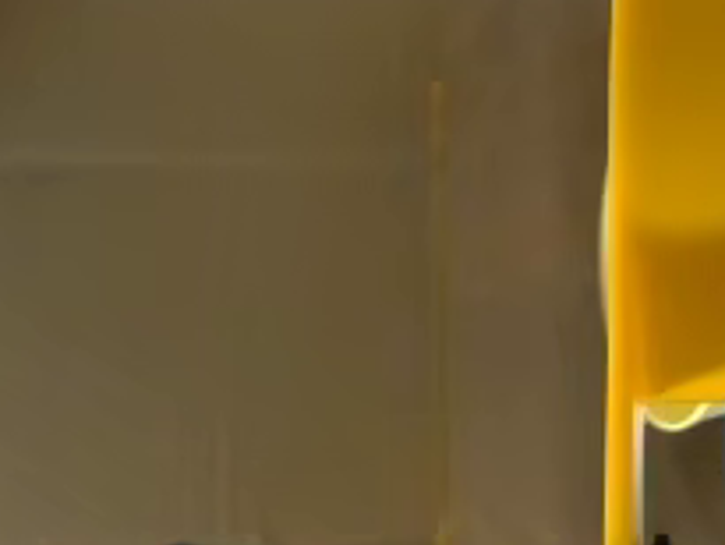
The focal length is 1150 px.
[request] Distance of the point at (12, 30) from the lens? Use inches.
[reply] 45.4 in
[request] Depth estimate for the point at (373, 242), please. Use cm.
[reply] 118.8 cm
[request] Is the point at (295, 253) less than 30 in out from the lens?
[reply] no
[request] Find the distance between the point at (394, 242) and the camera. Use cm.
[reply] 119.0 cm
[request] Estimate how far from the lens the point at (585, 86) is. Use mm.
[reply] 729 mm
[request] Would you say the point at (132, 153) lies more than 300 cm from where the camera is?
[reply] no
